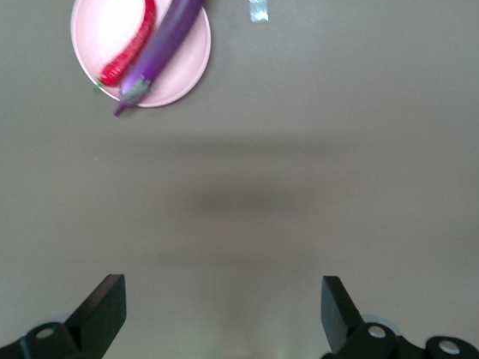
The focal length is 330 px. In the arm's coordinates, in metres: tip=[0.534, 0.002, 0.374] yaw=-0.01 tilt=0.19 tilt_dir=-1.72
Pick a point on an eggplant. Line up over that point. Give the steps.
Eggplant: pixel (168, 28)
Where the gripper would land: (245, 131)
Gap right in the image ≈ -0.098 m
Gap up in the image ≈ 0.150 m
Image right, in the arm's axes = (cos(yaw), sin(yaw)) = (cos(-0.01), sin(-0.01)) = (1.000, -0.010)
Image up, in the arm's axes = (-sin(yaw), cos(yaw)) = (0.010, 1.000)
Move = gap right * image right + gap up * image up = -0.098 * (1.000, -0.010) + 0.150 * (0.010, 1.000) = (-0.097, 0.151) m
Target = tip + move = (0.534, 0.002) + (-0.097, 0.151) = (0.437, 0.153) m
Distance to move = sqrt((-0.097)^2 + 0.151^2) = 0.179 m
Lined up already (within 0.02 m)? 0.179 >= 0.02, so no
